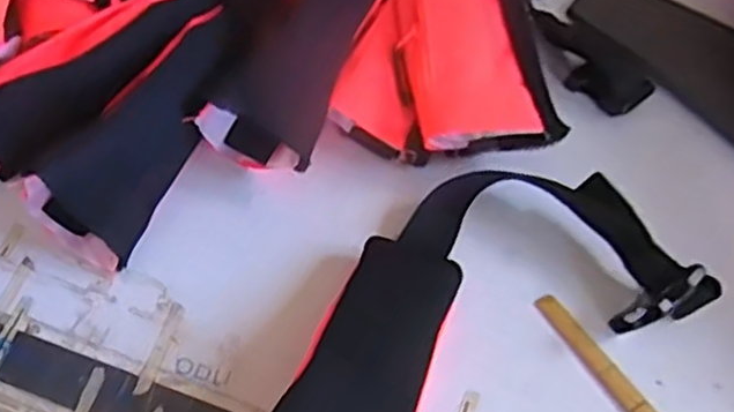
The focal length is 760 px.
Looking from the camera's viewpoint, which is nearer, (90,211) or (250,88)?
(90,211)

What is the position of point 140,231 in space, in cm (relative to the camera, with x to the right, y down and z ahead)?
(-16.3, 1.7, 53.0)

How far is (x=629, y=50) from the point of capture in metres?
0.720

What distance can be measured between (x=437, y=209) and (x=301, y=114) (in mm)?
122

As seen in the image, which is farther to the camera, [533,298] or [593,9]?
[593,9]

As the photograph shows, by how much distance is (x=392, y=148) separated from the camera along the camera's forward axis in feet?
1.987

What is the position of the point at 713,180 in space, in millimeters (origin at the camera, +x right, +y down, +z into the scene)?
(254, -14, 656)

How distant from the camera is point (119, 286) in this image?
518 mm

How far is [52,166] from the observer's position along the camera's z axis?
49.7cm

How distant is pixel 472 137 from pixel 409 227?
78 millimetres

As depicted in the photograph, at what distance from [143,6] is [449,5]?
0.231 metres

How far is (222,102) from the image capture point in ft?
1.866

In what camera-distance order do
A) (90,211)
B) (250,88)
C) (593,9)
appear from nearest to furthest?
1. (90,211)
2. (250,88)
3. (593,9)

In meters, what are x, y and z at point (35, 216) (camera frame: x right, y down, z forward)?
(-0.237, 0.005, 0.517)

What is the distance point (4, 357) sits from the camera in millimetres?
473

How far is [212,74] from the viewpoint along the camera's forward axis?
22.52 inches

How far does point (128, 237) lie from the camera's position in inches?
20.66

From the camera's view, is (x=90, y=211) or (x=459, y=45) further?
(x=459, y=45)

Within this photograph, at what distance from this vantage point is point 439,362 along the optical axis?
0.536 m

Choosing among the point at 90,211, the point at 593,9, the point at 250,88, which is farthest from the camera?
the point at 593,9

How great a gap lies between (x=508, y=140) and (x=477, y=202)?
1.95 inches

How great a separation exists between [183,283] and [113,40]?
0.624 feet

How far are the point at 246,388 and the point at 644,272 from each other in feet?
0.915
